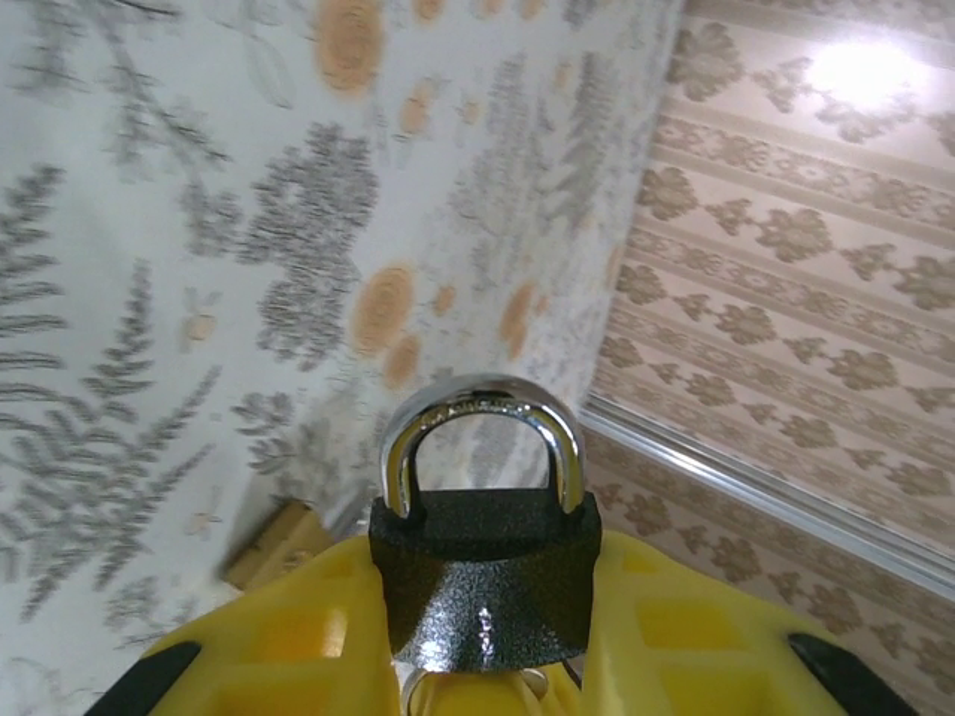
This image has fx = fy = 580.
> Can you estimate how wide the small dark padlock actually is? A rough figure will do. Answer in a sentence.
The real width of the small dark padlock is roughly 34 mm.
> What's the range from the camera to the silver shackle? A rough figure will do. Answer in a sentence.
Relative to the camera, the silver shackle sits at a depth of 80 mm.
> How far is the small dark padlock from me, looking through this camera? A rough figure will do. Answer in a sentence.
The small dark padlock lies at roughly 81 mm from the camera.
